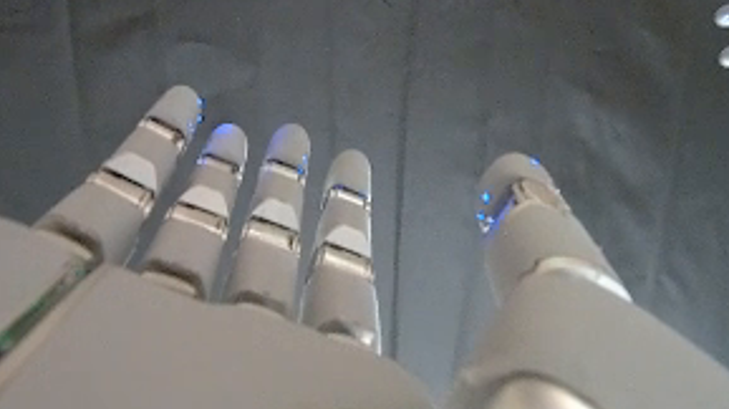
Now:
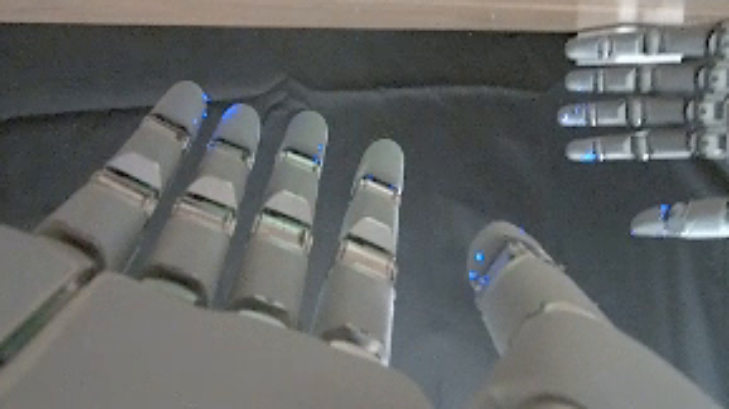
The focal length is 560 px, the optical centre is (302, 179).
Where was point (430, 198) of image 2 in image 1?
[549, 79]
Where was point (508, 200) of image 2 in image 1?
[633, 98]
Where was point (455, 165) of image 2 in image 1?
[583, 49]
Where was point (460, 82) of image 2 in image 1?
out of view
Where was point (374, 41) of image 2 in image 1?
out of view
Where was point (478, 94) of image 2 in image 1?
out of view
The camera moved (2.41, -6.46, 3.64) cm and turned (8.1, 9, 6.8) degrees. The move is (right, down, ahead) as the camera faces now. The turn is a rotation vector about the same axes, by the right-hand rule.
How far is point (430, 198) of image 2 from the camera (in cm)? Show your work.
In image 1: (549, 79)
Lens distortion: small, but non-square pixels can throw off triangulation
Depth ≈ 74.0 cm
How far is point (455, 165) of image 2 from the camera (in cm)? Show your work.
In image 1: (583, 49)
Lens distortion: small, but non-square pixels can throw off triangulation
Depth ≈ 75.2 cm
